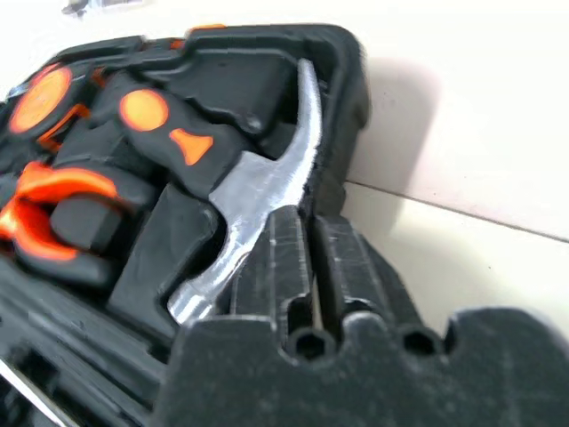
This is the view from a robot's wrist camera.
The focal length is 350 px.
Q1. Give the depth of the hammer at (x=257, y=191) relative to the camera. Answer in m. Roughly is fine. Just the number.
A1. 0.12

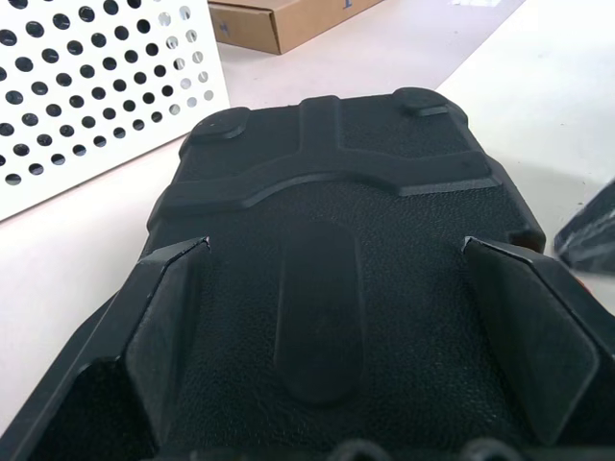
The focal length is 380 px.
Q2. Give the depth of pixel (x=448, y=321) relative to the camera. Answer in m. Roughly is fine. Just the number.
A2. 0.09

